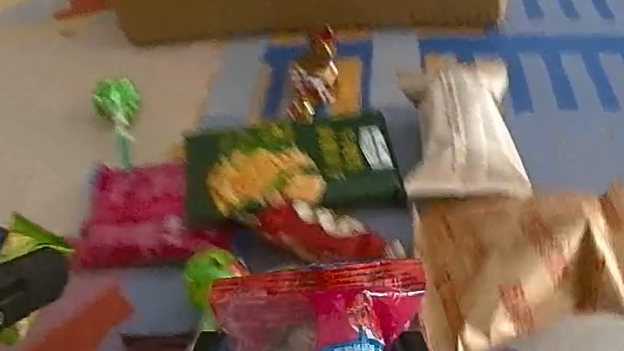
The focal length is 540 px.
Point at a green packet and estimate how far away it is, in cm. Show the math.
Location: (337, 162)
Opposite edges: (187, 178), (392, 156)
Span in the image = sqrt((392 - 187)^2 + (178 - 156)^2) = 206 px
Actual span ≈ 8.5 cm
Depth = focal length * actual span / span in the image = 540 * 8.5 / 206 = 22.3 cm
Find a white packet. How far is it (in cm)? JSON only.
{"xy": [468, 146], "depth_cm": 20.1}
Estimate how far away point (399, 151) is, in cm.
23.5
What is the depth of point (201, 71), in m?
0.301
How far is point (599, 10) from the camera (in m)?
0.277
